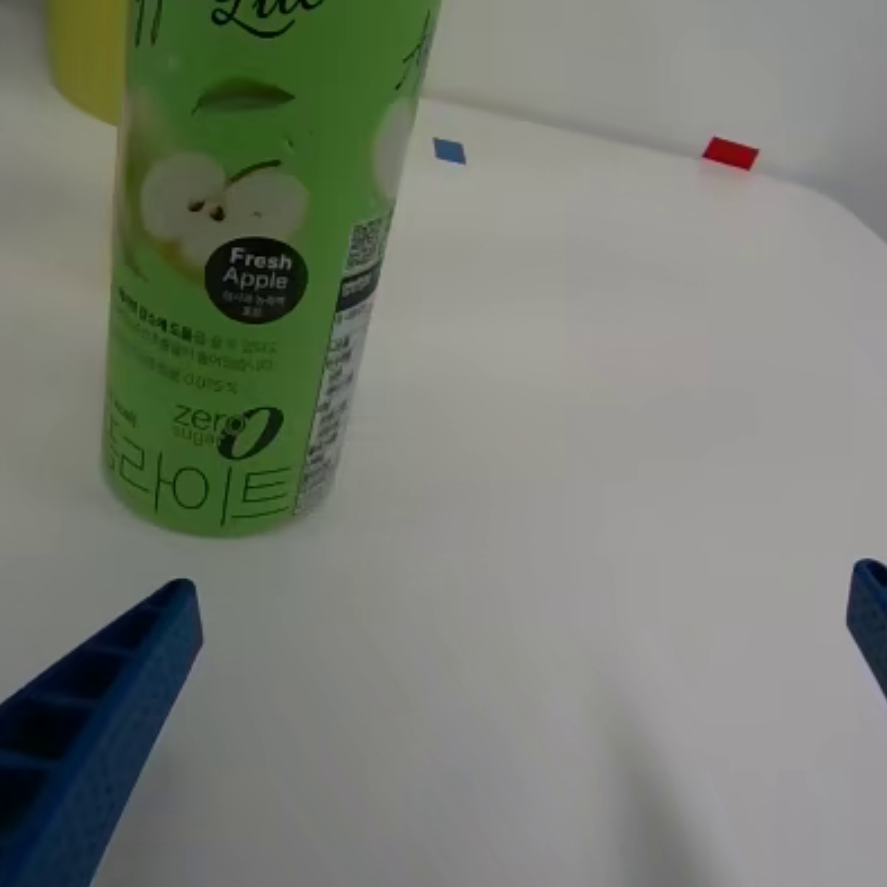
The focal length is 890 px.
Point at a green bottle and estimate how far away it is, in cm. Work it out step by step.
Pixel: (271, 138)
Endpoints: (127, 64), (421, 85)
Size in the image = sqrt((421 - 127)^2 + (85 - 64)^2) = 295 px
Physical size ≈ 6.0 cm
Distance = focal length * physical size / size in the image = 890 * 6.0 / 295 = 18.1 cm
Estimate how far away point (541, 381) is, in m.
0.345
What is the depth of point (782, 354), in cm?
43.1
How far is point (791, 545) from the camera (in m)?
0.301
